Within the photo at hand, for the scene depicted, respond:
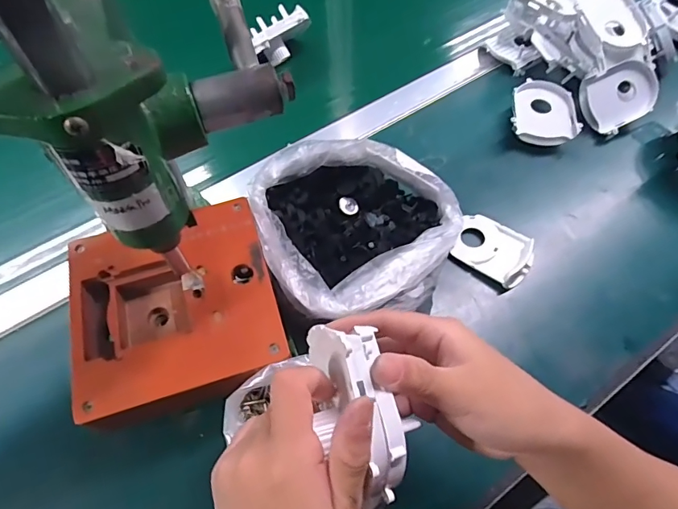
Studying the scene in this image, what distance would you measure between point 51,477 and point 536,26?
0.672 m

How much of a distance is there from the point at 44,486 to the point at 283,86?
0.349m

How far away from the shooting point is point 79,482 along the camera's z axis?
0.351 meters

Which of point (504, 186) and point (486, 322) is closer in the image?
point (486, 322)

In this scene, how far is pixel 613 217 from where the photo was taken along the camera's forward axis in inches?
18.15

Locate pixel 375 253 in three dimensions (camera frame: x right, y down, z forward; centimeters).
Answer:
(3.4, -0.1, 42.1)

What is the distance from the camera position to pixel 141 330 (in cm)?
37.3

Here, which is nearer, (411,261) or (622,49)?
(411,261)

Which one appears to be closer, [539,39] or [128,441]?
[128,441]

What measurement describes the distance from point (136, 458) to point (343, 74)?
941mm

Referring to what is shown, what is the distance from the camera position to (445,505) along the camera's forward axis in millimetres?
345

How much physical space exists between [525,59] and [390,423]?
0.517 metres

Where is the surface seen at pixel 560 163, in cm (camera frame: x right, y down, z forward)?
(24.8, -10.2, 50.8)

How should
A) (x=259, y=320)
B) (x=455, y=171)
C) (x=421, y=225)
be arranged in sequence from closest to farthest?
(x=259, y=320) → (x=421, y=225) → (x=455, y=171)

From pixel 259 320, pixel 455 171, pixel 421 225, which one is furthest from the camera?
pixel 455 171

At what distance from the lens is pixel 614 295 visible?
16.62 inches

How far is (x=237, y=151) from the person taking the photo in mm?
1136

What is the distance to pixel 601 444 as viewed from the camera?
0.248m

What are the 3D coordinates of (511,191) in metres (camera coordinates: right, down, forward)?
(0.183, -0.067, 0.480)

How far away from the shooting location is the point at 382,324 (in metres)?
0.269

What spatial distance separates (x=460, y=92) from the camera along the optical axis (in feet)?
1.825

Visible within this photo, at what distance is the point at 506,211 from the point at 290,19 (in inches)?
13.41

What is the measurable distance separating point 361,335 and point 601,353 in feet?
0.899
